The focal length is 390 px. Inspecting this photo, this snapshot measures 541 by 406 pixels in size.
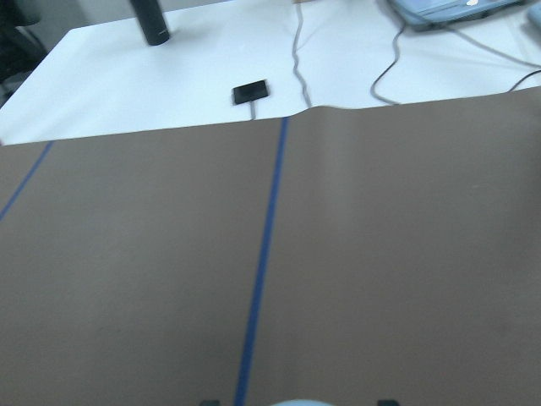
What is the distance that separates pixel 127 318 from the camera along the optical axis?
41.6cm

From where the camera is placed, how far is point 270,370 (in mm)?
352

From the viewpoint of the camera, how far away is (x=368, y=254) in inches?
15.98

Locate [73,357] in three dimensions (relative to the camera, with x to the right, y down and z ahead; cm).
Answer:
(-20.1, 15.6, 40.0)

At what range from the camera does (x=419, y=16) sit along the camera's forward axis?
0.82 meters

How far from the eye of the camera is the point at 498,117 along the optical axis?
489mm

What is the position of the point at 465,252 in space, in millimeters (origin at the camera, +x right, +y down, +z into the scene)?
(192, 47, 386)

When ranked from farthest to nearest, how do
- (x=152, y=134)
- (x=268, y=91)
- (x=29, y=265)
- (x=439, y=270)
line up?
(x=268, y=91)
(x=152, y=134)
(x=29, y=265)
(x=439, y=270)

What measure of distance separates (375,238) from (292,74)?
52.6cm

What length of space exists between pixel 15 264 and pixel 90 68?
0.70m

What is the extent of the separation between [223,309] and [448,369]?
0.21 metres

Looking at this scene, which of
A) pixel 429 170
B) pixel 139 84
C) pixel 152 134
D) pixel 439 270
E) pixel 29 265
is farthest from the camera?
pixel 139 84

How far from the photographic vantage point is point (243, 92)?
812 millimetres

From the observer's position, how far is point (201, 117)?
31.29 inches

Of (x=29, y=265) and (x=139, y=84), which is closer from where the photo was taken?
(x=29, y=265)

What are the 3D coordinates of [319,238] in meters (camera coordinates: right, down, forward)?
(0.054, 0.037, 0.431)

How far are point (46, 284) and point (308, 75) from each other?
61.7cm

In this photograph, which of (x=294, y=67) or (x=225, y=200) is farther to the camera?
(x=294, y=67)

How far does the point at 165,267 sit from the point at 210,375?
5.47 inches

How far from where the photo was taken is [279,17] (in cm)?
100.7

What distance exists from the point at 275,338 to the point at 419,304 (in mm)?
138

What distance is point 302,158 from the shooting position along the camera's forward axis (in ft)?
1.69

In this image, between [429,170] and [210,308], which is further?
[429,170]
